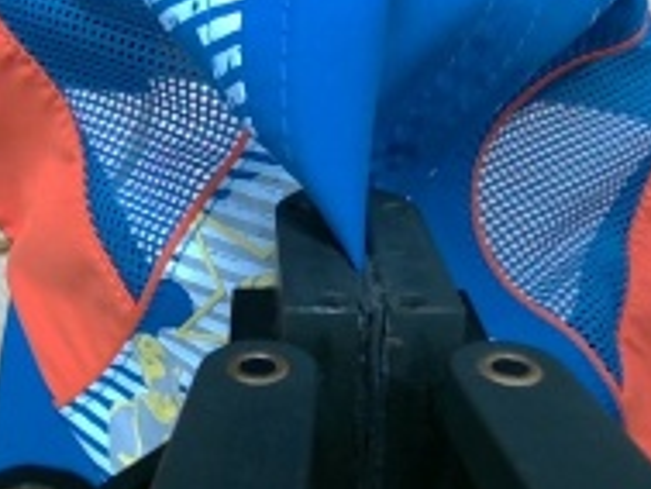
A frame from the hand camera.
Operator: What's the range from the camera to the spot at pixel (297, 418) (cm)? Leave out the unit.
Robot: 6.6
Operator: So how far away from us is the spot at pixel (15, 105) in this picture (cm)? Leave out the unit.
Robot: 14.9
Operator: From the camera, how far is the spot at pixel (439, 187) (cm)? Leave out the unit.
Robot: 14.4
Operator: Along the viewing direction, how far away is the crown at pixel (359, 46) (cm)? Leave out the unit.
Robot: 10.6
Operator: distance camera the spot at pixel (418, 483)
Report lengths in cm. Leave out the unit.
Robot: 8.6
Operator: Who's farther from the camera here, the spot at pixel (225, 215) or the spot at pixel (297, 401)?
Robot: spot at pixel (225, 215)
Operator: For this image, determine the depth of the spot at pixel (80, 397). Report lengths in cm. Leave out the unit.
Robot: 14.9
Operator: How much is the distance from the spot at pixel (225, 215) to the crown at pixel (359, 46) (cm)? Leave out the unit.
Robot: 4.3
